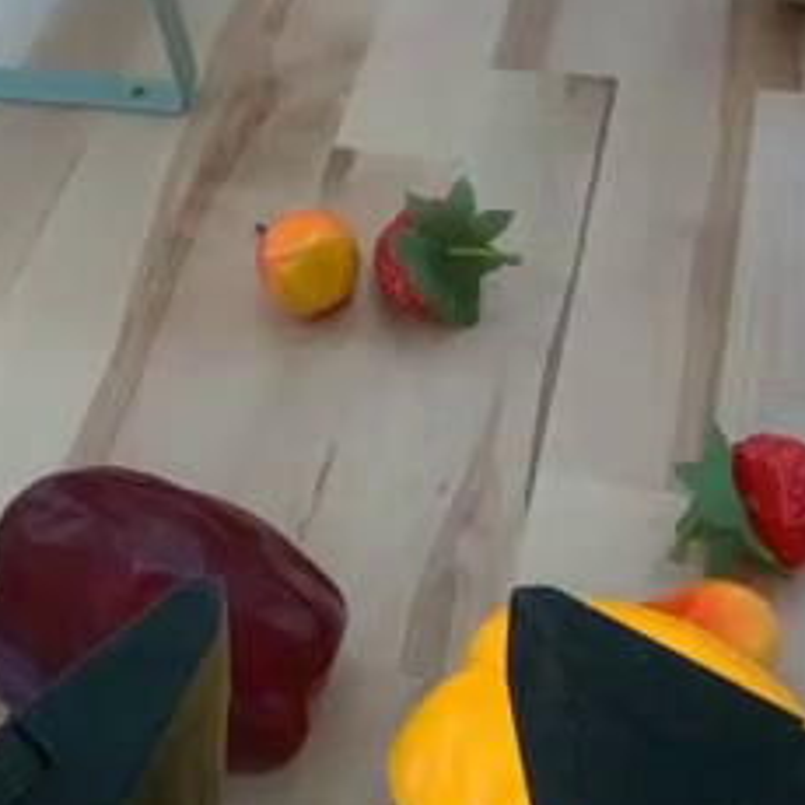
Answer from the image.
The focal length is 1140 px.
Operator: If the small orange fruit at pixel (306, 257) tows the yellow pepper at pixel (453, 757) behind it, which way is the pair heading in the image, right or left?
Robot: left
Operator: If a tape measure were stretched from the yellow pepper at pixel (453, 757) to the small orange fruit at pixel (306, 257), which way would it unroll in the image, right or left?
Robot: left
Operator: First claim: the yellow pepper at pixel (453, 757) is nearer the camera than the small orange fruit at pixel (306, 257). Second claim: the small orange fruit at pixel (306, 257) is nearer the camera than the yellow pepper at pixel (453, 757). Which is false, the first claim or the second claim?
Robot: the second claim
Operator: Suppose a depth sensor read the yellow pepper at pixel (453, 757) as exactly as far away as the small orange fruit at pixel (306, 257), and the reading for the small orange fruit at pixel (306, 257) was accurate. Was the reading for the yellow pepper at pixel (453, 757) too low or too high?
Robot: too high
